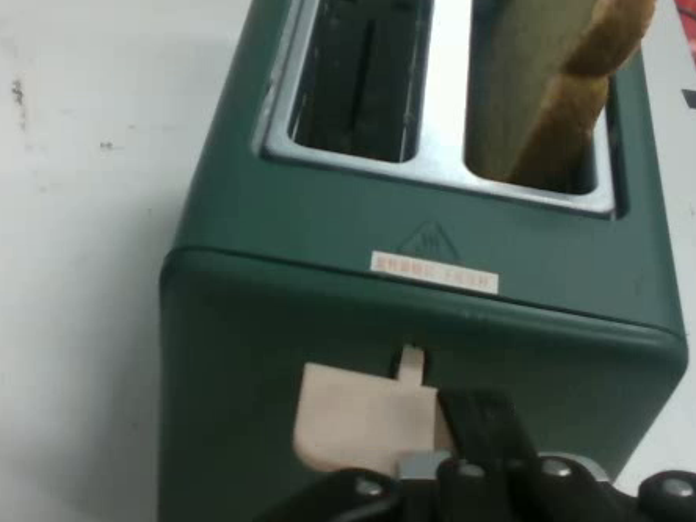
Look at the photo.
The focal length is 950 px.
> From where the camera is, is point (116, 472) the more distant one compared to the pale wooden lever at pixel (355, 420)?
Yes.
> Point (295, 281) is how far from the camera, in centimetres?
22.1 centimetres.
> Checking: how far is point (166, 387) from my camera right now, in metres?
0.254 metres.
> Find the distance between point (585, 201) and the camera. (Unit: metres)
0.248 metres.
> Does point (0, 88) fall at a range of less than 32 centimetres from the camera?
No.
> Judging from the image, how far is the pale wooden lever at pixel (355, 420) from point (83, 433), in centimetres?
18.7 centimetres.
